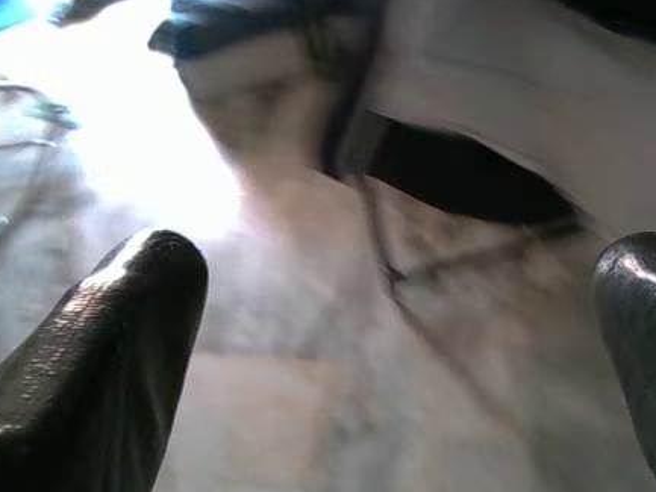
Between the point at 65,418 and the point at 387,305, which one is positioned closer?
the point at 65,418

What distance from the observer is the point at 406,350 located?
0.93 metres

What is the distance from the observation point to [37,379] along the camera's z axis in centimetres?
6.3

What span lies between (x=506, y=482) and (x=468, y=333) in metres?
0.22

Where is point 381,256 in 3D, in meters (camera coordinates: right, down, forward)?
(0.086, 0.018, 0.978)

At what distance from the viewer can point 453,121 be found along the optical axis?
1.206 ft

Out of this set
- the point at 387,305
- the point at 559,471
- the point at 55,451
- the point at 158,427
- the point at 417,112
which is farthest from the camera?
the point at 387,305

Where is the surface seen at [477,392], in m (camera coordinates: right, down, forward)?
(0.213, 0.208, 0.858)

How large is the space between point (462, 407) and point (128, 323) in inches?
32.83

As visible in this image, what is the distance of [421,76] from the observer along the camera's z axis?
366mm

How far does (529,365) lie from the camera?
2.852 feet

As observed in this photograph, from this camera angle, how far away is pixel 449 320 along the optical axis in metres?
0.95

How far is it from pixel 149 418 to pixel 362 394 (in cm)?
84.0

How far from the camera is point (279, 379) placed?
0.94 m

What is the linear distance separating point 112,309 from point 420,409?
83.2cm

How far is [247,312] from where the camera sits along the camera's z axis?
1048 mm

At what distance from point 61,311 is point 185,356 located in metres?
0.02

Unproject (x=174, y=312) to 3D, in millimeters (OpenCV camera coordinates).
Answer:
(-21, 9, 88)

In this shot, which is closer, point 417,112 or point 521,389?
point 417,112

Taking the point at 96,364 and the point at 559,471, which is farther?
the point at 559,471

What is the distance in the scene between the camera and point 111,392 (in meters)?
0.07

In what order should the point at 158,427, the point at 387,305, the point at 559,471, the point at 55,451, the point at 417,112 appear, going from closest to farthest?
the point at 55,451 → the point at 158,427 → the point at 417,112 → the point at 559,471 → the point at 387,305
